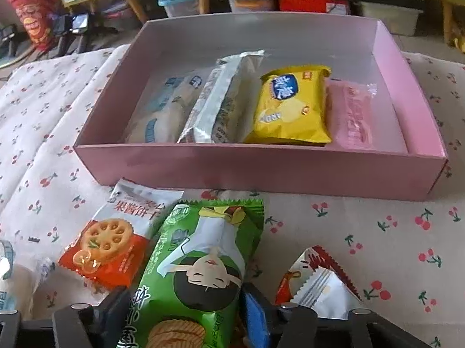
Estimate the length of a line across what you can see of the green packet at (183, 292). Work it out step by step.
Physical size: about 3.9 cm
Opposite edges: (139, 284), (237, 304)
Apparent size = sqrt((237 - 139)^2 + (304 - 284)^2) = 100 px
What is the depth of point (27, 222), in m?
0.256
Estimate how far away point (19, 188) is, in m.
0.285
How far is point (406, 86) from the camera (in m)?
0.209
